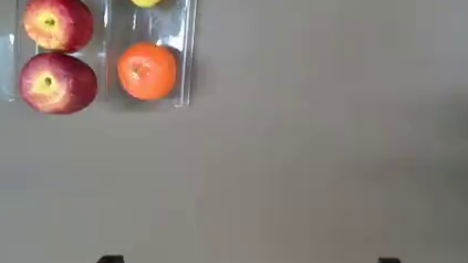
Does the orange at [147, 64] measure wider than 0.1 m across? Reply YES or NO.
NO
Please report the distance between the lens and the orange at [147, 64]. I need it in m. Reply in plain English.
The camera is separated from the orange at [147, 64] by 0.547 m.
